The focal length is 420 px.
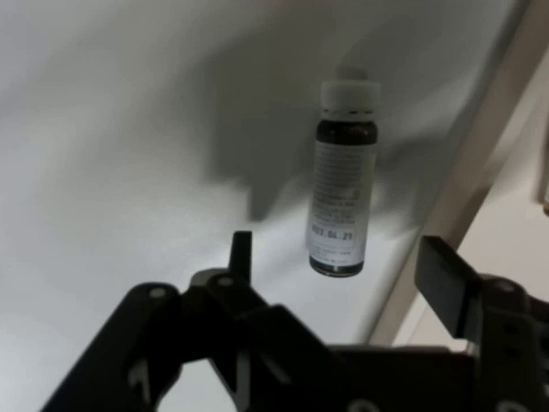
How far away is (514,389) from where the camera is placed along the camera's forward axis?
0.07 m

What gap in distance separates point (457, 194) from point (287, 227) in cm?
7.6

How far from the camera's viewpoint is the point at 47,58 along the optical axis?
170 mm

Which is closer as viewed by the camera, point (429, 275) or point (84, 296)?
point (429, 275)

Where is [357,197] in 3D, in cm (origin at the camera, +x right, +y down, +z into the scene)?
(3.4, -0.3, 17.4)

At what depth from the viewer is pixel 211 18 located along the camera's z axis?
167 mm

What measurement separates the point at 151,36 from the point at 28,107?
0.06 m

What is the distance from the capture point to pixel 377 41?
6.74 inches

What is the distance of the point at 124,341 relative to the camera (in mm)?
92

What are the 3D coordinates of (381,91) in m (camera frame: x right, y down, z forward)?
(0.045, -0.048, 0.178)

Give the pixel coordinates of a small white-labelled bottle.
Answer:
[342, 194]

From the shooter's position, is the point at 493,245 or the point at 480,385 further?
the point at 493,245

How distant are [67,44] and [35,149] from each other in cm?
4.8

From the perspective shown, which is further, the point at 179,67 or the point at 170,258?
the point at 170,258

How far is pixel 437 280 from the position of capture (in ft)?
0.49

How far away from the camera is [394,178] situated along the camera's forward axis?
0.19m

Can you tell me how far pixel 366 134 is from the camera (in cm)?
16.9

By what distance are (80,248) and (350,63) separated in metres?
0.15

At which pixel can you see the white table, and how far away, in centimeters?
(122, 189), 18.9 centimeters
